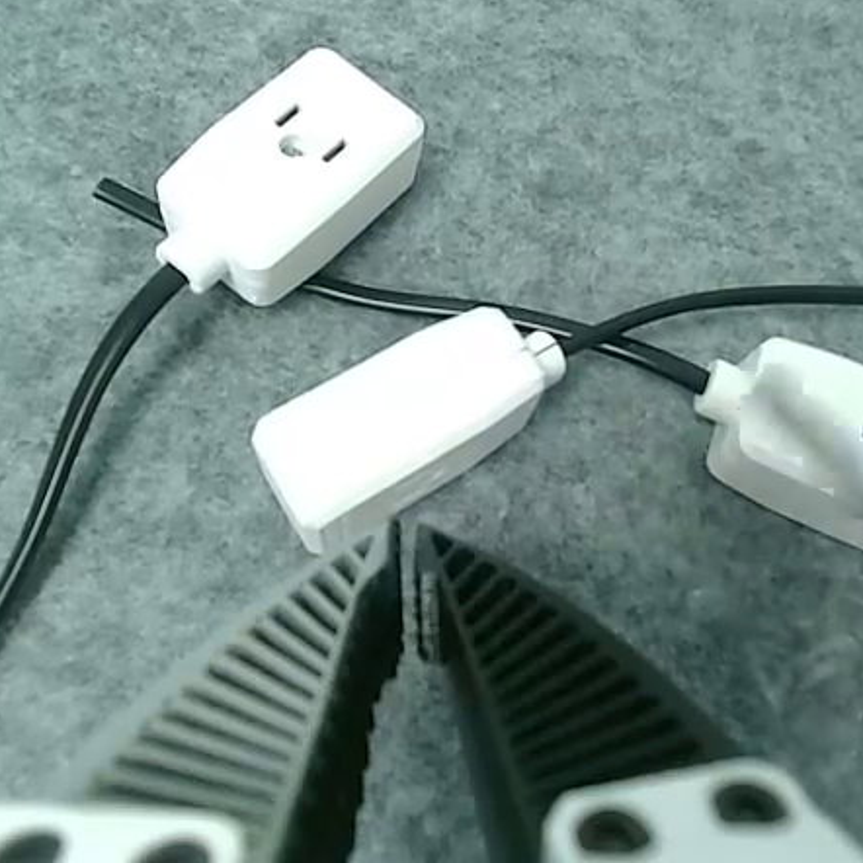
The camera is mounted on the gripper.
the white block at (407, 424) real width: 23 millimeters
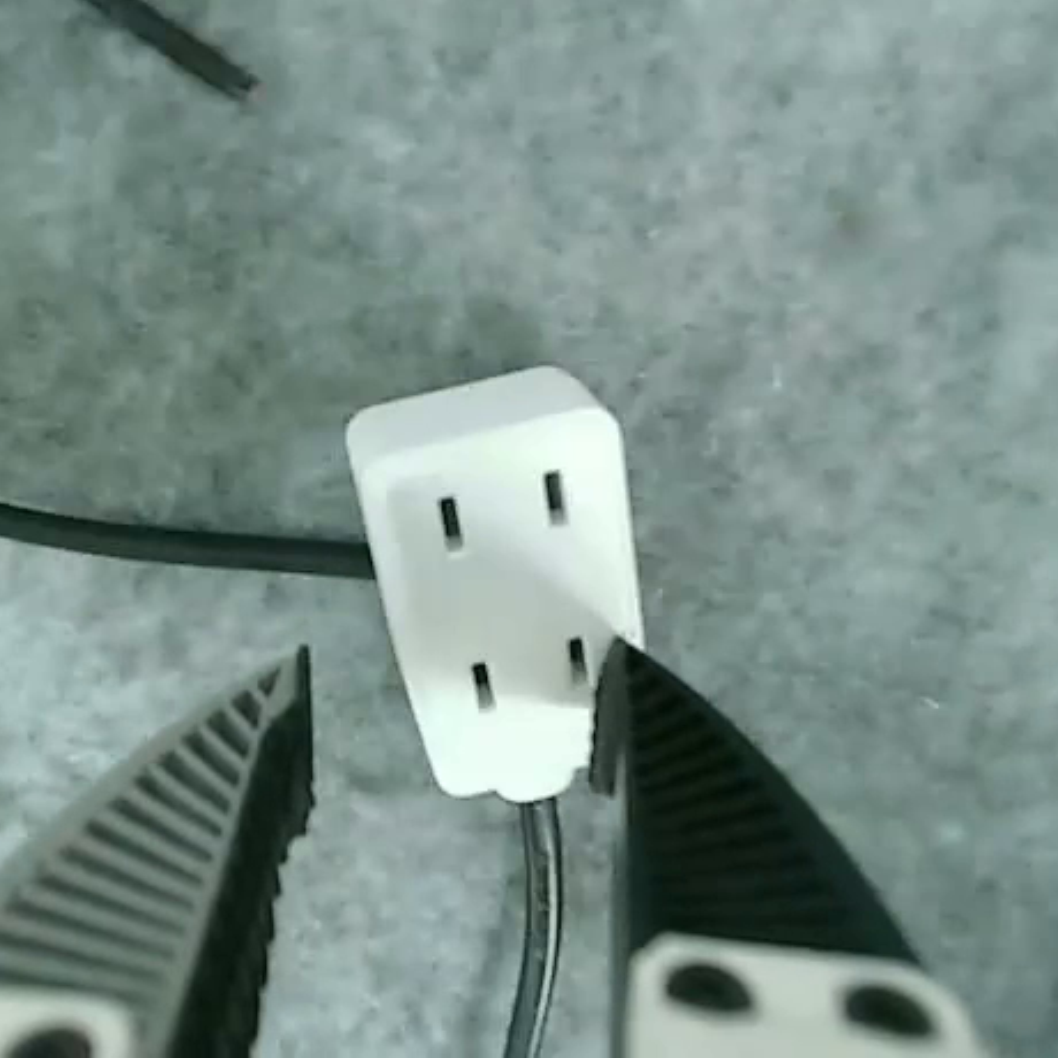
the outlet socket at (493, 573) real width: 29 millimeters
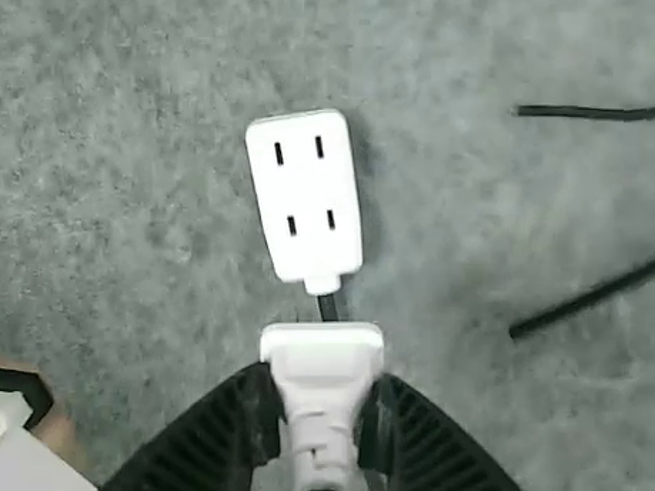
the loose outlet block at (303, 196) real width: 30 millimeters
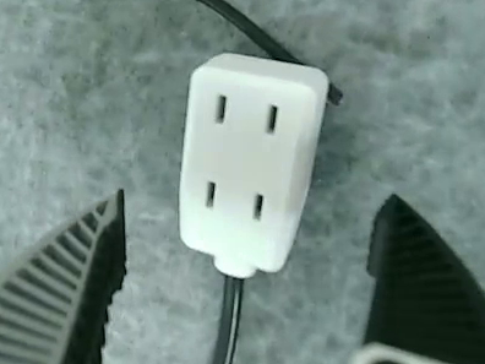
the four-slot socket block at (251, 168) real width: 31 millimeters
